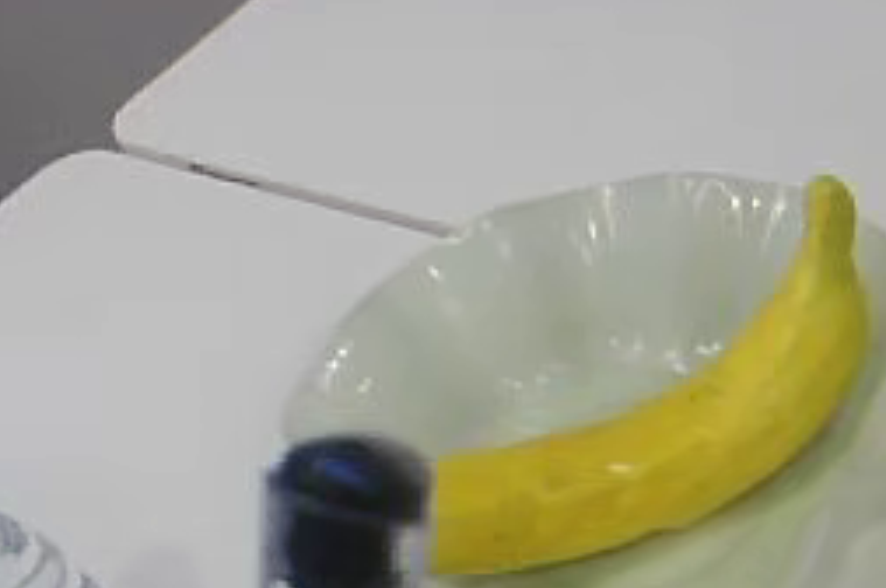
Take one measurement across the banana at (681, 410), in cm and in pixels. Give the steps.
Physical size ≈ 15.7 cm
Edge pixels: (465, 572), (860, 277)
Apparent size = sqrt((860 - 465)^2 + (572 - 277)^2) = 493 px
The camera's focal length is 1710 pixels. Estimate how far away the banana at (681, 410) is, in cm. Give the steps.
Distance from the camera = focal length * physical size / apparent size = 1710 * 15.7 / 493 = 54.5 cm
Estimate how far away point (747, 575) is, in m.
0.542
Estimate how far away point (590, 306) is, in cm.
63.7
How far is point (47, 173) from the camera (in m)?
0.916
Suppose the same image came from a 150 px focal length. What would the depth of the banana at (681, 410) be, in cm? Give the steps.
Distance from the camera = focal length * physical size / apparent size = 150 * 15.7 / 493 = 4.8 cm
